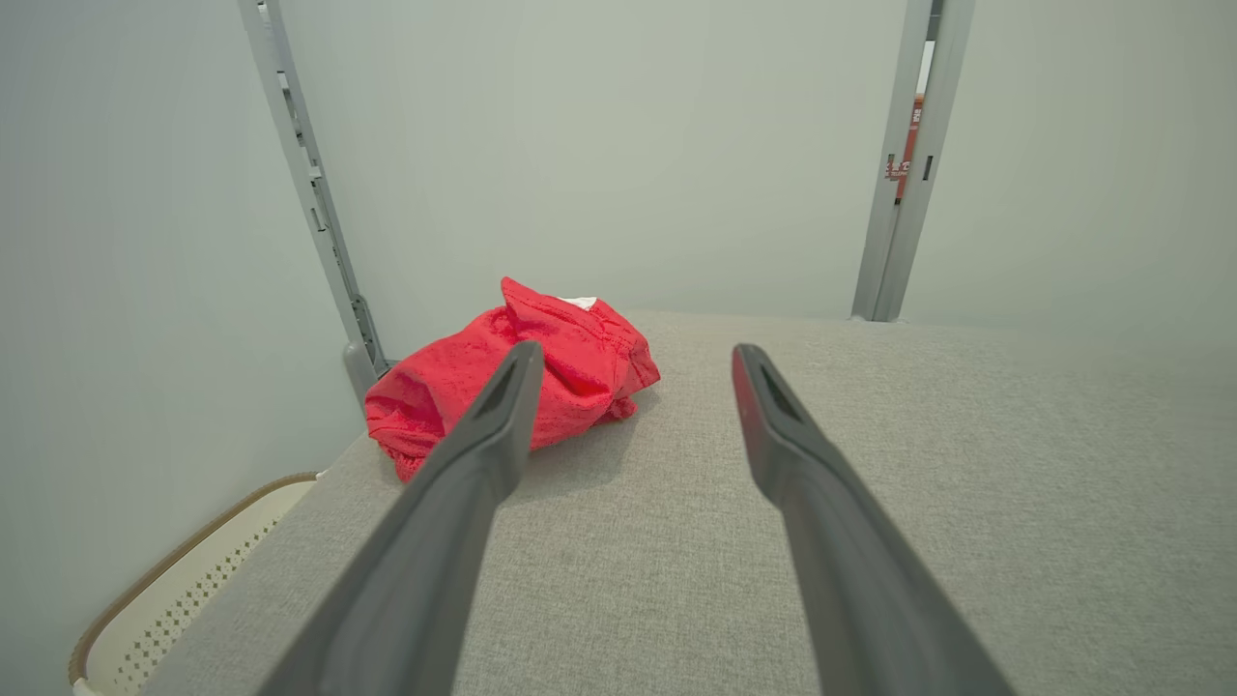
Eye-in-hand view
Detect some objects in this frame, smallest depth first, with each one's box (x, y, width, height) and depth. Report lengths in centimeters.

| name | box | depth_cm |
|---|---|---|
| red cloth | [365, 277, 295, 205] | 31.2 |
| white plastic basket | [69, 473, 250, 223] | 45.9 |

